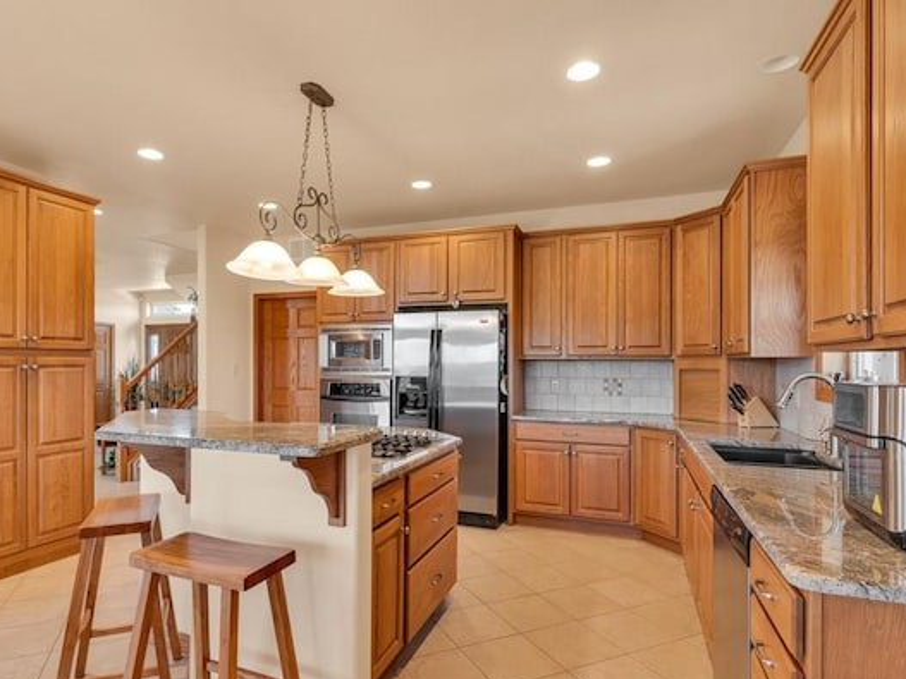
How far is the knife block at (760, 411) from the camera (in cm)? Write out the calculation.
Edge pixels: (736, 421), (777, 421)
Actual size ≈ 25.9 cm
Size in pixels = 777 - 736 = 41 px
Focal length ≈ 520 px
Distance = focal length · actual size / size in pixels = 520 · 25.9 / 41 = 328.5 cm
